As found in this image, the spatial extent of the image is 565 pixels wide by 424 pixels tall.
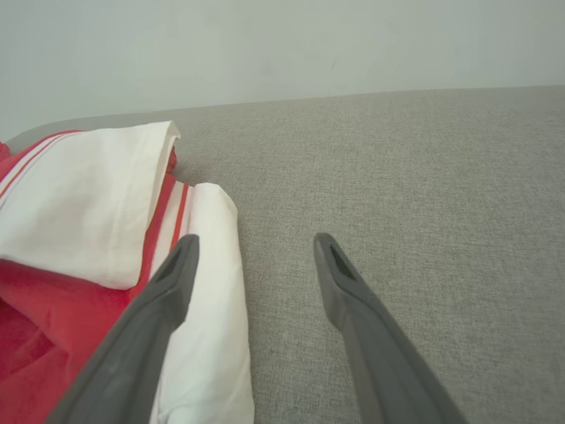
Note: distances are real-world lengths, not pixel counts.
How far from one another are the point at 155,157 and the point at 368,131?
0.592 feet

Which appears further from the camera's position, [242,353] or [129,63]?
[129,63]

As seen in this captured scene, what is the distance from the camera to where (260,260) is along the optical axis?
0.573ft

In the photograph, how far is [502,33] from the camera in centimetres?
38.9

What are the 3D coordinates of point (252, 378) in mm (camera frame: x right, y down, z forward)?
(-14, 77, 132)

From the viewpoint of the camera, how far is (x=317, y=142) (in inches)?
10.16

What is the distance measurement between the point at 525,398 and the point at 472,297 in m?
0.044

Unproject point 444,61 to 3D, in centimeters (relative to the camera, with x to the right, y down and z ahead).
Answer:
(23.8, -22.1, 42.7)

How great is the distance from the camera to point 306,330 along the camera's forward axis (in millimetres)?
143

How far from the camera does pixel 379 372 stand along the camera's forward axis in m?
0.064

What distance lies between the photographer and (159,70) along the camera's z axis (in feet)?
1.722

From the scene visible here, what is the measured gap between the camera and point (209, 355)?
0.125 metres

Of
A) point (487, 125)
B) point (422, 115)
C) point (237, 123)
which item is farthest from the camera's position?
point (237, 123)

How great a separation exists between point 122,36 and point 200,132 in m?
0.357

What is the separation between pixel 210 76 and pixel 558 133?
0.485 metres

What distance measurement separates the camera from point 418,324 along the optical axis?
138 mm

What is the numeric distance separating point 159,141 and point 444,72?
0.440m

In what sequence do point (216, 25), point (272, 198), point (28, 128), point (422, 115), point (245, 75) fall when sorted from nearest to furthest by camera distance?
point (272, 198)
point (422, 115)
point (216, 25)
point (245, 75)
point (28, 128)

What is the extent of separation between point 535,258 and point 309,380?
13.1cm

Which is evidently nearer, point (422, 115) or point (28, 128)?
point (422, 115)

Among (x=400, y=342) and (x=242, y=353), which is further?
(x=242, y=353)

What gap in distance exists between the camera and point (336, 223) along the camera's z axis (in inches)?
7.31

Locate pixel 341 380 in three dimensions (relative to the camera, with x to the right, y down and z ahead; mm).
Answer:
(26, 74, 127)
